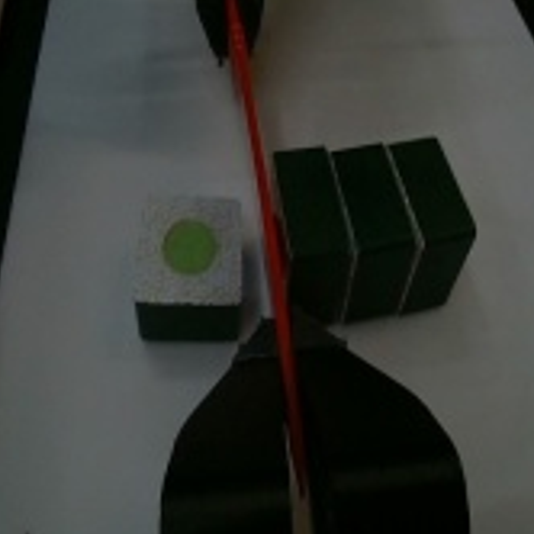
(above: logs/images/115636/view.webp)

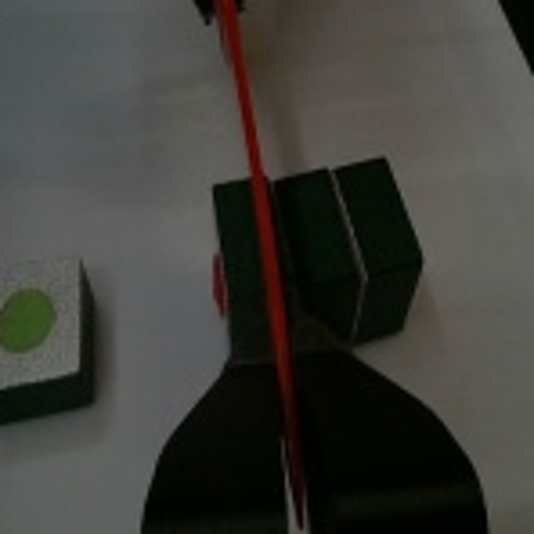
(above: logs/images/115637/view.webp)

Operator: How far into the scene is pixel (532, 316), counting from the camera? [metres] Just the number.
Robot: 0.200
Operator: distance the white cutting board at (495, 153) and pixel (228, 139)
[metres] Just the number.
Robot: 0.113
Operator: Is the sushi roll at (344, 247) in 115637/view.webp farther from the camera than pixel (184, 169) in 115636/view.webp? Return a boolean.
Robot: false
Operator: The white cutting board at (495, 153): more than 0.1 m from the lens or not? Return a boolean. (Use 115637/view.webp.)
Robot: true
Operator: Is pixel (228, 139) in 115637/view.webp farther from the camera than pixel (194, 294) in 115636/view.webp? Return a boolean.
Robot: true
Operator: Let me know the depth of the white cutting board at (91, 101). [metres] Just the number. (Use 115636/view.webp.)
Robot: 0.226
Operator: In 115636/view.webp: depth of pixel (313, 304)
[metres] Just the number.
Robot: 0.168
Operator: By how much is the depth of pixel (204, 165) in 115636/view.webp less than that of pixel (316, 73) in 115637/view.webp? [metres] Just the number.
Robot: 0.041
